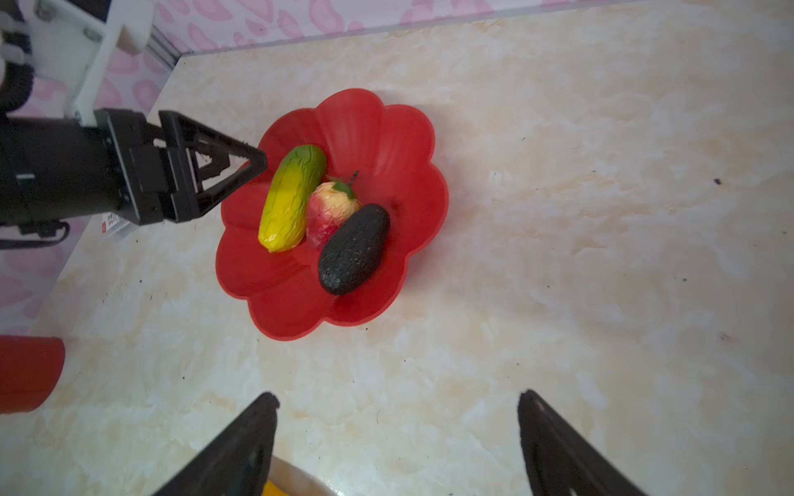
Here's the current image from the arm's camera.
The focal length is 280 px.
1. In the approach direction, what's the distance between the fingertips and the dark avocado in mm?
161
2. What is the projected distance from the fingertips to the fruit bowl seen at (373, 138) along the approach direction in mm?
274
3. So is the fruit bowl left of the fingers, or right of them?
left
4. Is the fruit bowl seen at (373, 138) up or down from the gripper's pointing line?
up
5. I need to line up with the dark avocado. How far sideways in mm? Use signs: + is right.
-36
